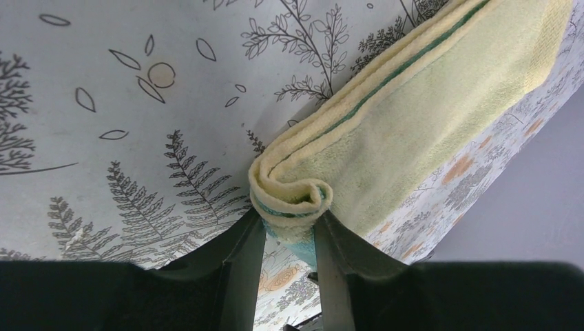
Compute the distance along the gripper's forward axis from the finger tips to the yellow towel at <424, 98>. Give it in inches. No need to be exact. 2 in
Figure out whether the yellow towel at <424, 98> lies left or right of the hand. right
